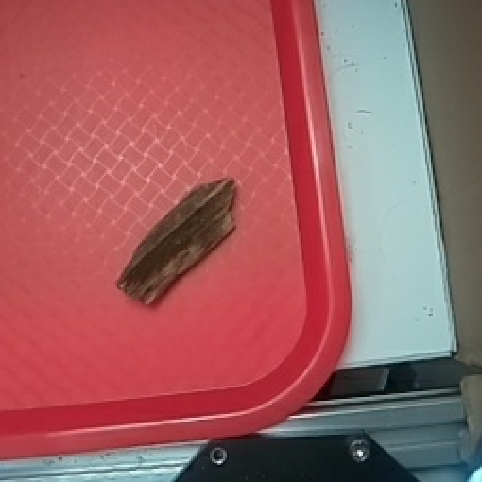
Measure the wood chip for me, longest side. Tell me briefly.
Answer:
Lengthwise, the wood chip comes in at around 2.8 inches.
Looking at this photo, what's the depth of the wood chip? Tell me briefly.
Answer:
The z-distance from the camera to the wood chip is 11.4 inches.
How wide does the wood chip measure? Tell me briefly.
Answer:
A grasp on the wood chip requires a jaw opening of about 1.0 inches.
